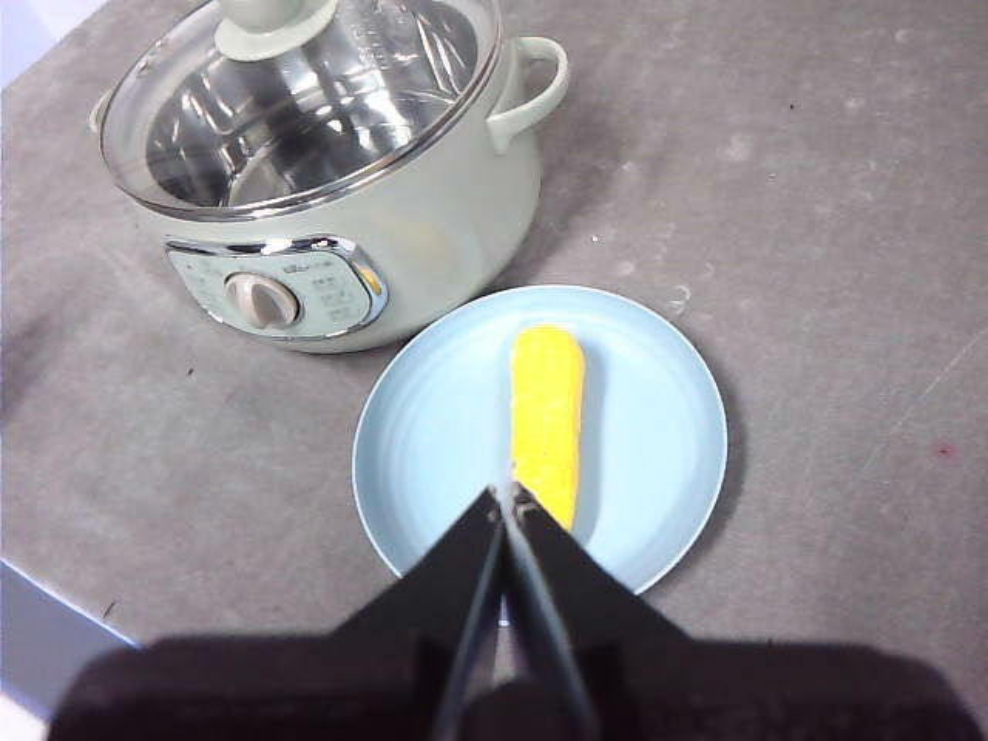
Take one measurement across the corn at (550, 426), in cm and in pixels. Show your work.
Real size ≈ 3.7 cm
Edge pixels: (511, 426), (581, 426)
Size in pixels = 581 - 511 = 70 px
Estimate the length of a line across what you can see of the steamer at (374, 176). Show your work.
Real size ≈ 24.2 cm
Edge pixels: (111, 176), (539, 176)
Size in pixels = 539 - 111 = 428 px
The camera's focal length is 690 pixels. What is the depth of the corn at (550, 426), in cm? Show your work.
Depth = focal length * real size / size in pixels = 690 * 3.7 / 70 = 36.5 cm
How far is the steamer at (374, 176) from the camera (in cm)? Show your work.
Depth = focal length * real size / size in pixels = 690 * 24.2 / 428 = 39.0 cm
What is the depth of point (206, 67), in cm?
45.4
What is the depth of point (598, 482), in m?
0.37
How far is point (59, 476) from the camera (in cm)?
44.8
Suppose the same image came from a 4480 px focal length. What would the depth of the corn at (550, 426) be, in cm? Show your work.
Depth = focal length * real size / size in pixels = 4480 * 3.7 / 70 = 236.8 cm
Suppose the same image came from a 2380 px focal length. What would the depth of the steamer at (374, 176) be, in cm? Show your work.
Depth = focal length * real size / size in pixels = 2380 * 24.2 / 428 = 134.6 cm
